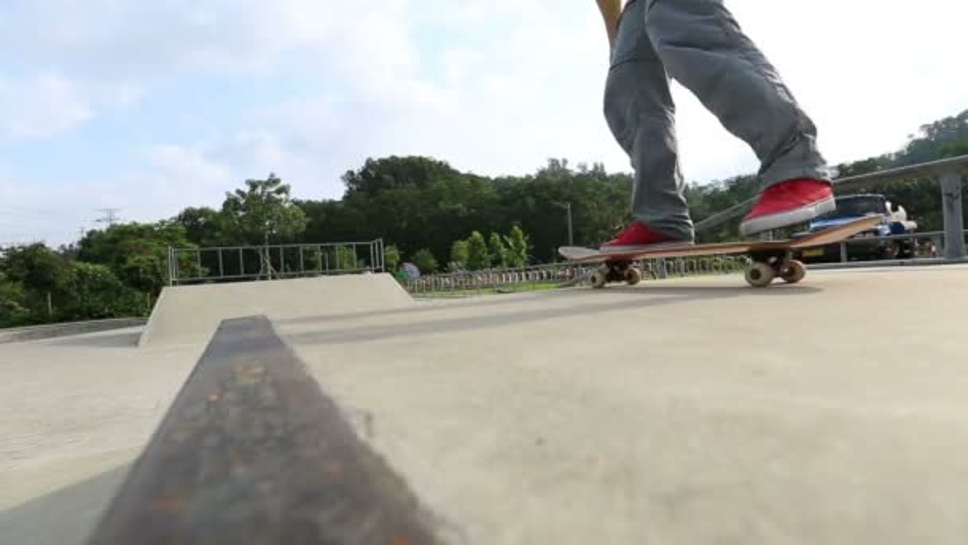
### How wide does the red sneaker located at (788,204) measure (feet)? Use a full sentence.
The estimated width of the red sneaker located at (788,204) is 0.3 ft.

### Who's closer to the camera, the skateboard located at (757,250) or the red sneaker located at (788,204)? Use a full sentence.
Checking the skateboard located at (757,250) against the red sneaker located at (788,204), the one with less depth is the red sneaker.

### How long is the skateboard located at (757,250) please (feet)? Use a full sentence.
Judging from the image, the skateboard located at (757,250) is about 2.6 ft long.

